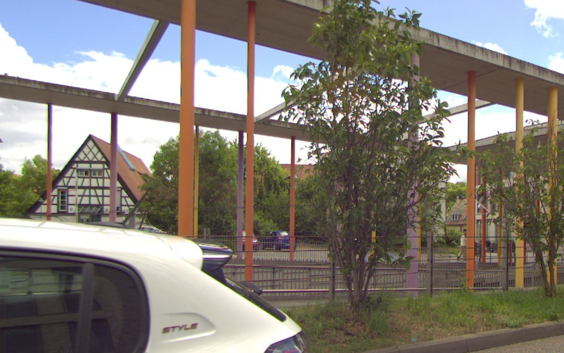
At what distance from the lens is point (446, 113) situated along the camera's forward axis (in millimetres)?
5490

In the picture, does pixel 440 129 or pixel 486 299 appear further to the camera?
pixel 486 299

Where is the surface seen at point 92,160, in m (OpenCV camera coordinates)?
(-21.83, -1.67, 57.41)

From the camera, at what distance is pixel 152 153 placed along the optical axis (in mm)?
31705

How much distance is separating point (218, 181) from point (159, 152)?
16.2 feet

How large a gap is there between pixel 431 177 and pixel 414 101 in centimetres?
92

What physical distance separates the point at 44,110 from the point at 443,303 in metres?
18.8

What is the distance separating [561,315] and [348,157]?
381 centimetres

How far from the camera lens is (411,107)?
18.7 ft

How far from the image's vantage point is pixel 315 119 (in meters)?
5.83

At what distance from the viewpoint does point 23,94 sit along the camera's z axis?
2008 cm

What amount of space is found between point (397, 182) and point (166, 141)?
25.6 m

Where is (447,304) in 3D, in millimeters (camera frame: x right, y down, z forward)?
(2259, 1670, 6118)

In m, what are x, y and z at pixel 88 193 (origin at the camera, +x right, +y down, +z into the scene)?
(-22.32, 2.03, 57.00)

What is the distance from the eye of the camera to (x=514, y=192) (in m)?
8.86

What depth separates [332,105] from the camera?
6.99 m

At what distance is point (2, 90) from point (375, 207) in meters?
17.8

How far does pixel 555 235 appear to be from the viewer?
7.95 meters

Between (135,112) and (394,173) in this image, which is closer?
(394,173)

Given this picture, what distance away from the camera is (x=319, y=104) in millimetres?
5781

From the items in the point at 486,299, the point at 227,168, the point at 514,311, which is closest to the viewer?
the point at 514,311

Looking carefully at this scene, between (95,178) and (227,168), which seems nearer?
(227,168)

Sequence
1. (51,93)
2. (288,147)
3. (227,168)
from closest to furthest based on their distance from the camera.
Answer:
(51,93)
(288,147)
(227,168)
